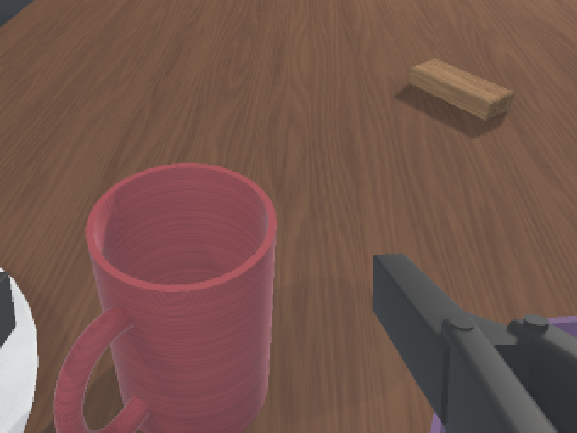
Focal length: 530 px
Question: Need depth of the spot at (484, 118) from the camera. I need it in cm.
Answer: Depth: 47.2cm.

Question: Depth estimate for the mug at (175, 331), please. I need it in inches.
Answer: The mug at (175, 331) sits about 7.5in away.

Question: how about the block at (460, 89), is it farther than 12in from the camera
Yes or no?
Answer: Yes.

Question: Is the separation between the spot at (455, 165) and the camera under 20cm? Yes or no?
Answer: No.

